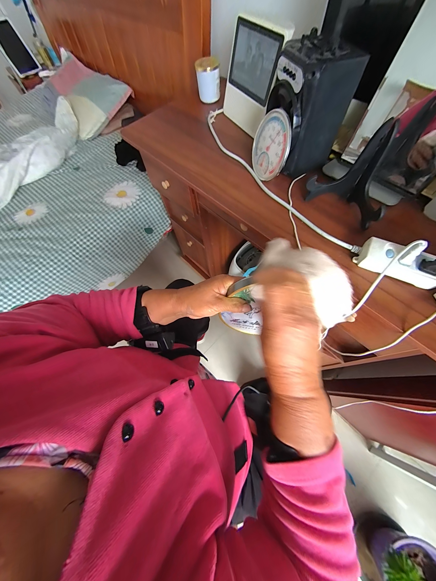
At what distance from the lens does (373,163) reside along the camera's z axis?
0.354 meters

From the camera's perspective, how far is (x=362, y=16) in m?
0.387

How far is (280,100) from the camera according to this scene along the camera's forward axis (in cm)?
39.9

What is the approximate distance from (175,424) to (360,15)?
772 mm

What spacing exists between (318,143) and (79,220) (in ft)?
2.848

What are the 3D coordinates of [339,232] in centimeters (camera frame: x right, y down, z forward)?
(25.3, -12.0, 41.7)

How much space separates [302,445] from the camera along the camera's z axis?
0.208 m

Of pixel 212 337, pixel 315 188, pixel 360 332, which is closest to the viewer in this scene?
pixel 315 188

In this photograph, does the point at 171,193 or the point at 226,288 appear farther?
the point at 171,193

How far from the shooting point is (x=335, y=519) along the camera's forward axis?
0.197 meters

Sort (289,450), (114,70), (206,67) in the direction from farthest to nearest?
1. (114,70)
2. (206,67)
3. (289,450)

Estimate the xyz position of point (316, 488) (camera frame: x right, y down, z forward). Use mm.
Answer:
(98, 197, 200)

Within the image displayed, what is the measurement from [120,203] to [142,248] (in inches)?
8.47

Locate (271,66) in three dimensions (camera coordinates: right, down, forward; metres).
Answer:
(0.118, -0.491, 0.440)

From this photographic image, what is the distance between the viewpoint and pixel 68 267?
801 mm

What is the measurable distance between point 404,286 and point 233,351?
2.491 ft

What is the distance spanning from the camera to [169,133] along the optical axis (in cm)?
60.1

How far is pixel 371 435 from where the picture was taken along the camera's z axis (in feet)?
2.650

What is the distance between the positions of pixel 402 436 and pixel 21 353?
3.468 feet

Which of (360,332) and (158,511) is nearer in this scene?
(158,511)

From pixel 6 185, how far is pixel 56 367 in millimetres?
1143

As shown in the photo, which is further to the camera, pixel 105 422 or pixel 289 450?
pixel 289 450

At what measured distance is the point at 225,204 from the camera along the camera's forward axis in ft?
1.534
